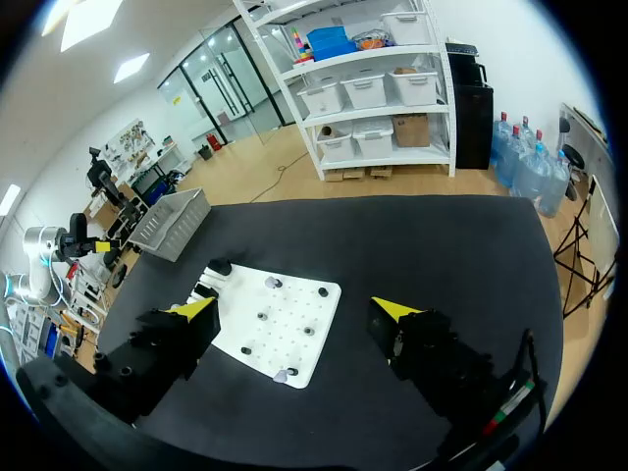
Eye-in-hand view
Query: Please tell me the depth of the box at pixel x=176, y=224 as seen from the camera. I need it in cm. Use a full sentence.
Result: From where the picture was taken, the box at pixel x=176, y=224 is about 50.0cm away.
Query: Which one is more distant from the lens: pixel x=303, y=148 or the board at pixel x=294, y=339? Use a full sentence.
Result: When pixel x=303, y=148 and the board at pixel x=294, y=339 are compared by camera distance, the farther is pixel x=303, y=148.
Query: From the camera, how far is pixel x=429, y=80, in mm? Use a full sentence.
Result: Pixel x=429, y=80 has a depth from the camera of 822mm.
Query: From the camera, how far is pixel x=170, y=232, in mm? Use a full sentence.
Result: The estimated depth of pixel x=170, y=232 from the camera is 484mm.
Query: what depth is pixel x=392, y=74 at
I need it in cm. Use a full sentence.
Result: The camera is separated from pixel x=392, y=74 by 93.5cm.
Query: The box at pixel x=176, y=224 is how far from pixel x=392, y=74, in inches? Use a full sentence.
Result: The straight-line distance between pixel x=392, y=74 and the box at pixel x=176, y=224 is 54.9in.
